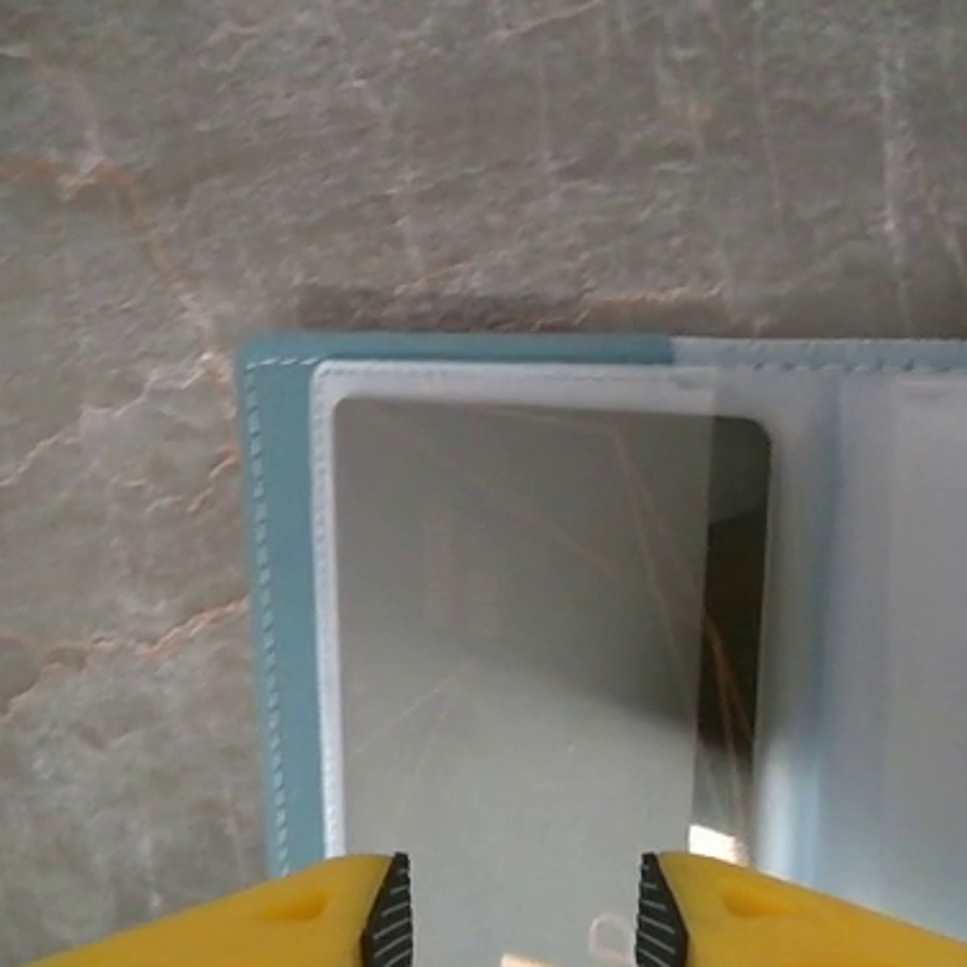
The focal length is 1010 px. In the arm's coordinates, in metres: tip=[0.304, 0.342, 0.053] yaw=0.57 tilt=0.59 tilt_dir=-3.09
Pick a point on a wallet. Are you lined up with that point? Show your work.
Wallet: at (940, 632)
Going straight down, the gripper lands at: (632, 797)
Offset right in the image: about 0.031 m
Offset up in the image: about 0.023 m
Image right, in the arm's axes = (cos(yaw), sin(yaw)) = (cos(0.57), sin(0.57)) = (0.842, 0.540)
Image up, in the arm's axes = (-sin(yaw), cos(yaw)) = (-0.540, 0.842)
Move = offset right * image right + offset up * image up = 0.031 * (0.842, 0.540) + 0.023 * (-0.540, 0.842) = (0.014, 0.036) m
Target = tip + move = (0.304, 0.342) + (0.014, 0.036) = (0.318, 0.378) m
Distance to move = sqrt(0.014^2 + 0.036^2) = 0.039 m
Lined up (within 0.02 m)? 0.039 >= 0.02, so no
